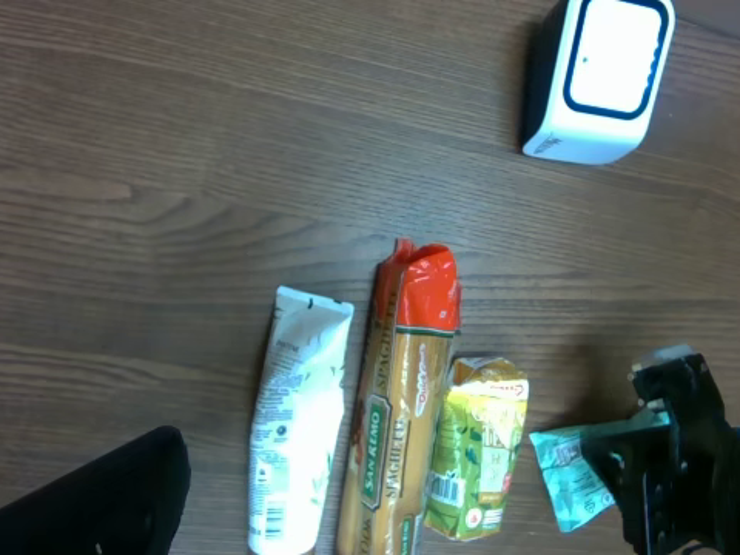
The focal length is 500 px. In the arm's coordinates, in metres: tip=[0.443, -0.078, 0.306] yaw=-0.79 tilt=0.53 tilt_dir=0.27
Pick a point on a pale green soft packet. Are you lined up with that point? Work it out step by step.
Pale green soft packet: at (575, 487)
Where the gripper would land: (336, 328)
Offset right in the image ≈ 0.210 m
Offset up in the image ≈ -0.148 m
Image right, in the arm's axes = (cos(yaw), sin(yaw)) = (cos(-0.79), sin(-0.79)) = (0.704, -0.710)
Image up, in the arm's axes = (-sin(yaw), cos(yaw)) = (0.710, 0.704)
Move = offset right × image right + offset up × image up = 0.210 × (0.704, -0.710) + (-0.148) × (0.710, 0.704) = (0.043, -0.253) m
Goal = tip + move = (0.443, -0.078) + (0.043, -0.253) = (0.486, -0.331) m
Distance to move = √(0.043² + (-0.253)²) = 0.257 m
Lined up (within 0.02 m)? 0.257 ≥ 0.02, so no
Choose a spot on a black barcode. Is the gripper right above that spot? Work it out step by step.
Black barcode: at (446, 484)
Where the gripper would land: (336, 328)
Offset right in the image ≈ 0.082 m
Offset up in the image ≈ -0.119 m
Image right, in the arm's axes = (cos(yaw), sin(yaw)) = (cos(-0.79), sin(-0.79)) = (0.704, -0.710)
Image up, in the arm's axes = (-sin(yaw), cos(yaw)) = (0.710, 0.704)
Move = offset right × image right + offset up × image up = 0.082 × (0.704, -0.710) + (-0.119) × (0.710, 0.704) = (-0.027, -0.142) m
Goal = tip + move = (0.443, -0.078) + (-0.027, -0.142) = (0.416, -0.220) m
Distance to move = √((-0.027)² + (-0.142)²) = 0.145 m
Lined up (within 0.02 m)? 0.145 ≥ 0.02, so no
